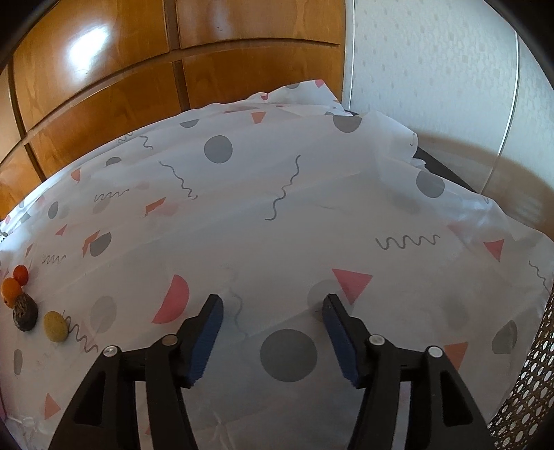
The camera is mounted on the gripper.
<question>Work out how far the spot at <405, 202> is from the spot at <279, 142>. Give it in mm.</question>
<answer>Around 140 mm</answer>
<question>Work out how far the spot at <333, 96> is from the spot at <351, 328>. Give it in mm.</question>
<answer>Around 394 mm</answer>
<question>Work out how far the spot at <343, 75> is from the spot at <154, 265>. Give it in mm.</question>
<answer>Around 590 mm</answer>
